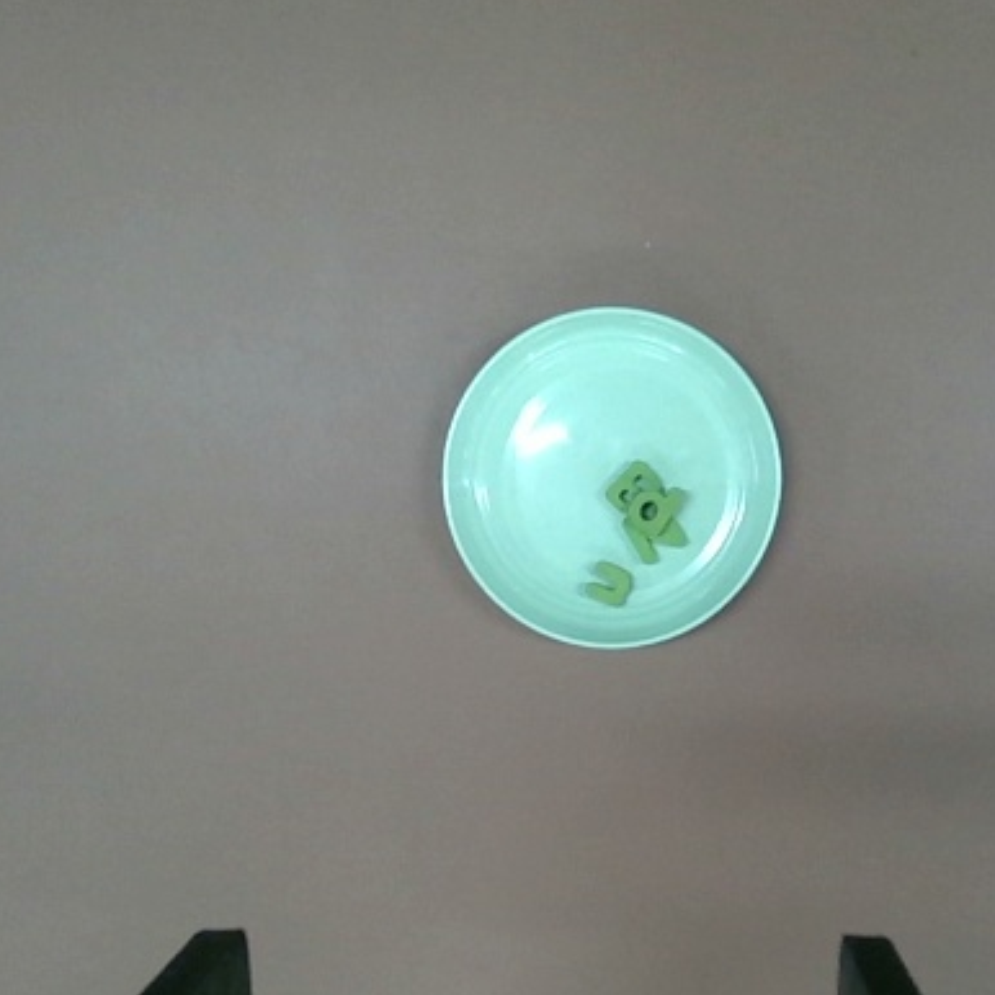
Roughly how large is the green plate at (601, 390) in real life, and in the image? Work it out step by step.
Actual span ~ 19.9 cm
Edges: (612, 310), (612, 648)
Span in pixels = 648 - 310 = 338 px
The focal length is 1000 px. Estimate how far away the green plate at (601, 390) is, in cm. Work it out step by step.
Depth = focal length * actual span / span in pixels = 1000 * 19.9 / 338 = 58.9 cm
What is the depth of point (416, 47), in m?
0.583
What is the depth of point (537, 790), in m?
0.645
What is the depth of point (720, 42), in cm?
57.8
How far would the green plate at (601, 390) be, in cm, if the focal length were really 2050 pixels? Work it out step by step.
Depth = focal length * actual span / span in pixels = 2050 * 19.9 / 338 = 120.7 cm
